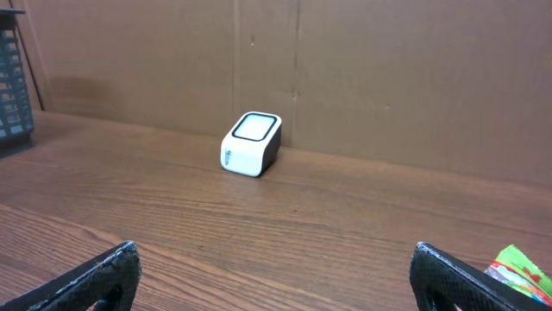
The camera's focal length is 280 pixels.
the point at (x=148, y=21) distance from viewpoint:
26.4 in
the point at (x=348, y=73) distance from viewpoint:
22.2 in
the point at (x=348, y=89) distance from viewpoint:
22.6 in
